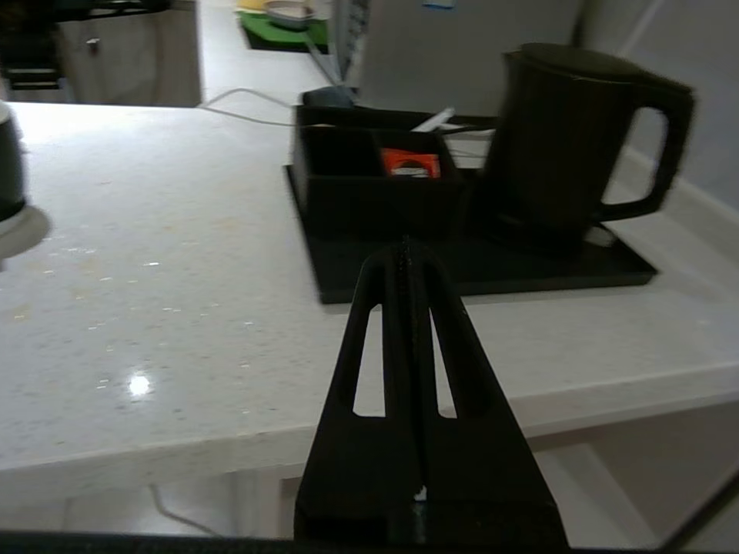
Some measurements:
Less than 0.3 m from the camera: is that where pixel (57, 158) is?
No

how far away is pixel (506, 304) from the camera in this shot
About 0.446 m

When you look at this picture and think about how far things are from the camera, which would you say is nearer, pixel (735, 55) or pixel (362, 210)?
Pixel (362, 210)

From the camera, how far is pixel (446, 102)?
About 0.785 m

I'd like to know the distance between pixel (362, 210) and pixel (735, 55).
About 0.489 m

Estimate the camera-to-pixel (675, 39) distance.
About 0.645 m

